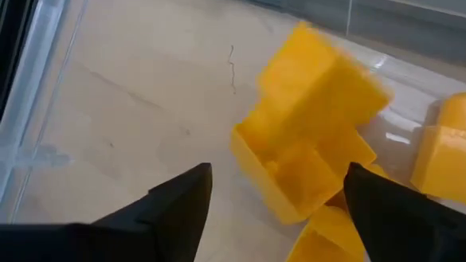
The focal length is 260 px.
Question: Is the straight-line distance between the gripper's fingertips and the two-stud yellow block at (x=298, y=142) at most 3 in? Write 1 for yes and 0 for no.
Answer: 1

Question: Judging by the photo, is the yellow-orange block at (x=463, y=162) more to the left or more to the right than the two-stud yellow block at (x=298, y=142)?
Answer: right

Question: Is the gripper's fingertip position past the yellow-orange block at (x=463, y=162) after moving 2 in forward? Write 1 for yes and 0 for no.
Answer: 1

